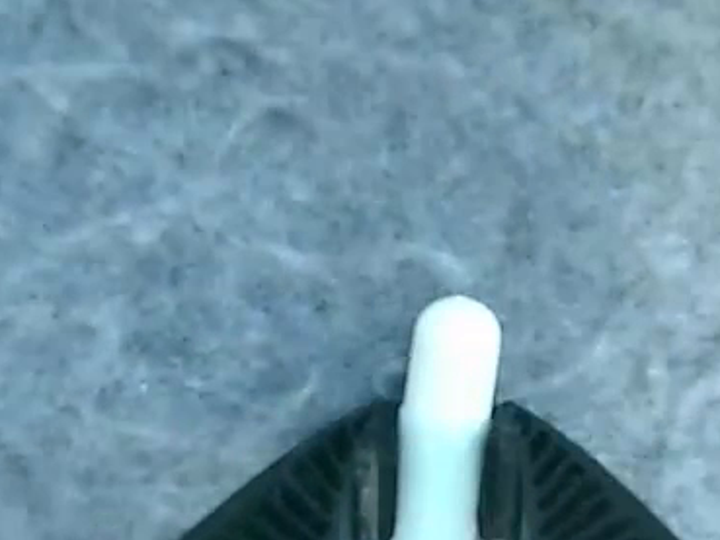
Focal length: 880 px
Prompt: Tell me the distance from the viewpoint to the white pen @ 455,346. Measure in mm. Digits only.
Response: 117

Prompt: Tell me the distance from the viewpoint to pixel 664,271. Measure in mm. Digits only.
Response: 115

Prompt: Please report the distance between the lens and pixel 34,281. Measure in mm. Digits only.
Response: 125

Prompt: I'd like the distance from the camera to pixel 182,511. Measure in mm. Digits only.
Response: 129

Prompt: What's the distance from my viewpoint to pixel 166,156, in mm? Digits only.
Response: 120

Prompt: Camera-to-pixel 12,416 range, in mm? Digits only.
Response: 129

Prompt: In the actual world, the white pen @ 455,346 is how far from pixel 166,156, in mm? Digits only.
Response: 45

